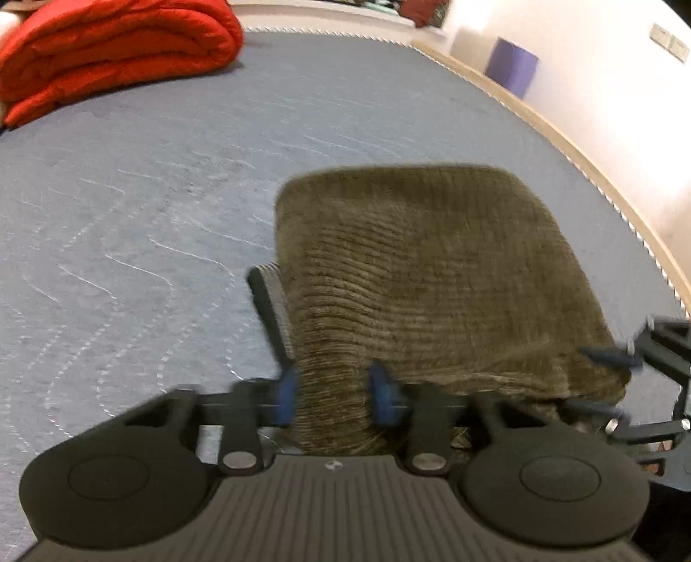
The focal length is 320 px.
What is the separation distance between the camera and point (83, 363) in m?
0.18

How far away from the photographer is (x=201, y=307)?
0.748 feet

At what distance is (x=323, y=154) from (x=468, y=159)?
252 millimetres

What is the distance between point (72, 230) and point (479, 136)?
68.0 cm

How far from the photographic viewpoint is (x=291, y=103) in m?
0.46

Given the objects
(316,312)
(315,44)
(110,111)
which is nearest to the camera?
(316,312)

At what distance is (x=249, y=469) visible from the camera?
2.26 inches

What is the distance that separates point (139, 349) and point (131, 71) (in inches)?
23.18

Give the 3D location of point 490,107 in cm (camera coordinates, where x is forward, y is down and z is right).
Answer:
(72.6, -52.6, 43.2)

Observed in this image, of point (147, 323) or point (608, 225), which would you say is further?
point (608, 225)

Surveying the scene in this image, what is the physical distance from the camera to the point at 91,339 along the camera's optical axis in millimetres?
189

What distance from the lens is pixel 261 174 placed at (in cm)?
33.4

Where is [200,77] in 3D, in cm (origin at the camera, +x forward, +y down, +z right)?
(50.2, -44.2, -28.6)

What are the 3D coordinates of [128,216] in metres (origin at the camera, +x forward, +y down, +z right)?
(0.263, -0.076, -0.212)

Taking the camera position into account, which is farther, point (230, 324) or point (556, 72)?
point (556, 72)

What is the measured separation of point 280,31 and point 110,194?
1.02 m

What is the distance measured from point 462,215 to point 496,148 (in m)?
0.46

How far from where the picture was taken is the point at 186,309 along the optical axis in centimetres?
22.4

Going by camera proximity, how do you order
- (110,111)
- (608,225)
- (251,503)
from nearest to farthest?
(251,503) < (110,111) < (608,225)

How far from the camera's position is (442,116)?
564mm

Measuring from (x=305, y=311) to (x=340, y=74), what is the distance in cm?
69.7

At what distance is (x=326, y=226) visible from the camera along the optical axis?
16.6 centimetres

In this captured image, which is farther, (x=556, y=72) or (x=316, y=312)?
(x=556, y=72)
